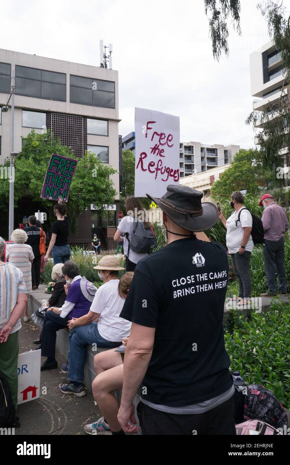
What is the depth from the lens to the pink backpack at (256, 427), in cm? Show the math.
Edge pixels: (235, 429), (282, 429)
Physical size parallel to the image plane ≈ 28.3 cm
Apparent size = 282 - 235 = 47 px
Focal length ≈ 350 px
Depth = focal length * physical size / apparent size = 350 * 28.3 / 47 = 210.7 cm
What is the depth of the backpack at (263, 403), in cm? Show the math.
Edge pixels: (246, 386), (287, 425)
Physical size parallel to the image plane ≈ 37.8 cm
Apparent size = sqrt((287 - 246)^2 + (425 - 386)^2) = 57 px
Depth = focal length * physical size / apparent size = 350 * 37.8 / 57 = 232.1 cm
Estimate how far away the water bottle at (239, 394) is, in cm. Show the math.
Edge pixels: (238, 371), (240, 422)
Physical size parallel to the image plane ≈ 33.8 cm
Apparent size = sqrt((240 - 238)^2 + (422 - 371)^2) = 51 px
Depth = focal length * physical size / apparent size = 350 * 33.8 / 51 = 232.0 cm
